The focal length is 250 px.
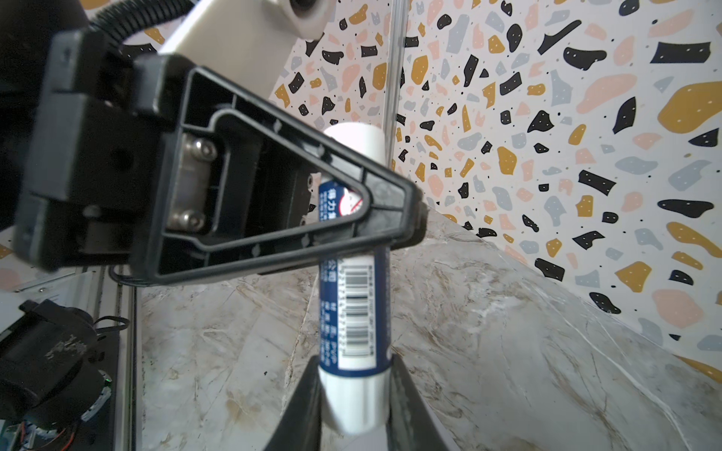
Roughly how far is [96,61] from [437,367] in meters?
0.44

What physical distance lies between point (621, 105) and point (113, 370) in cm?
86.0

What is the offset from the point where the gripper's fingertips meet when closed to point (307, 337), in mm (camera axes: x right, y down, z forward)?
(-77, 125, 320)

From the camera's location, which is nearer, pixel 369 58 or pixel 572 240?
pixel 572 240

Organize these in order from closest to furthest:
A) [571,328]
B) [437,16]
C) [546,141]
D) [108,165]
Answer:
[108,165], [571,328], [546,141], [437,16]

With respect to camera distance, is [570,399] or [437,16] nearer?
[570,399]

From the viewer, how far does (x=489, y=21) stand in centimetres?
52.4

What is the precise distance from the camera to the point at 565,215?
1.677 feet

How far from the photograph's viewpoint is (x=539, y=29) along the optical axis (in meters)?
0.46

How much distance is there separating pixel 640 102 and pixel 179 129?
1.981ft

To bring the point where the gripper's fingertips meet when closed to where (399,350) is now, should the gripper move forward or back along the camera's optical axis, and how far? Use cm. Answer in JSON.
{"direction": "forward", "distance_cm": 30.8}

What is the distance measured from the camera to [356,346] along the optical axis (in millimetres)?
76

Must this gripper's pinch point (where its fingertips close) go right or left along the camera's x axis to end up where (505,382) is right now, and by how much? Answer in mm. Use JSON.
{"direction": "right", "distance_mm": 219}

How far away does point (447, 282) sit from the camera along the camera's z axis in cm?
52.1

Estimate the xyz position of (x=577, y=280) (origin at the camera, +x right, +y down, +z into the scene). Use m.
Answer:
(0.458, 0.112, 0.522)

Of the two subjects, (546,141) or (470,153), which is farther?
(470,153)

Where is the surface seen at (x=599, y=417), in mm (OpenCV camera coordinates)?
(325, 243, 337)

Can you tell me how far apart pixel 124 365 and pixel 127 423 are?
0.08 meters

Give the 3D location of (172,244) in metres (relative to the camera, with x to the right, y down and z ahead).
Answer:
(-0.056, 0.006, 0.077)

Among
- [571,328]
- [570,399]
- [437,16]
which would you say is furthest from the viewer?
[437,16]

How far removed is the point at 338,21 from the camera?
0.61m

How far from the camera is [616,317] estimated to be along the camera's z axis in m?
0.48

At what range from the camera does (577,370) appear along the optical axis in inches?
15.25

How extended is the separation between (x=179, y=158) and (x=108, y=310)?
55.3 centimetres

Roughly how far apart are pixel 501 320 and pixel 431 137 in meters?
0.47

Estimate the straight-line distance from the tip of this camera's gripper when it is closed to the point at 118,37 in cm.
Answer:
15.3

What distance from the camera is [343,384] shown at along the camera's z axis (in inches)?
2.93
